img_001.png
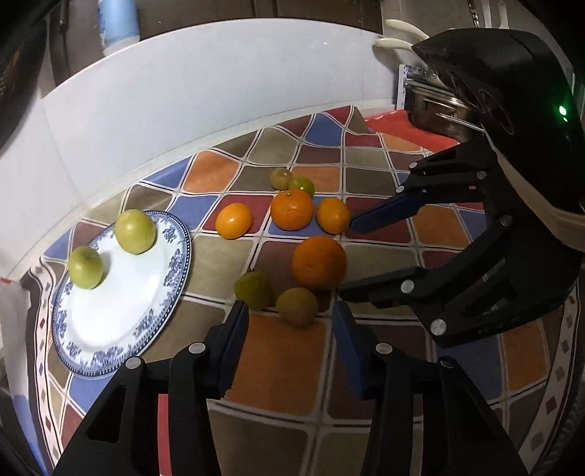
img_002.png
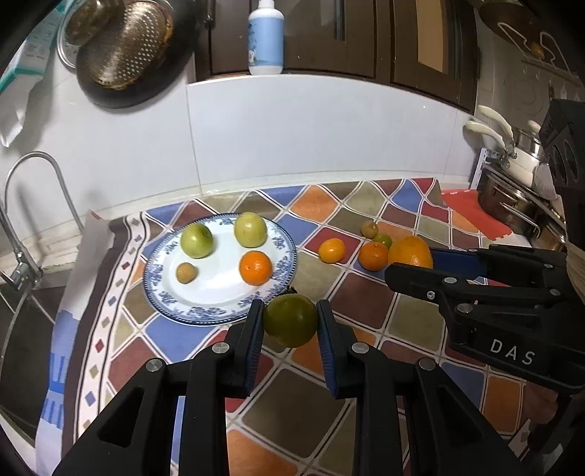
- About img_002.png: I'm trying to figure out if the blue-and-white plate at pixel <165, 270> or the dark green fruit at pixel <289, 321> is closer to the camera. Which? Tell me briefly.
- Going with the dark green fruit.
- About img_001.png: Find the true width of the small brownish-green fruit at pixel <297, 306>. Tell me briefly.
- Best guess: 28 mm.
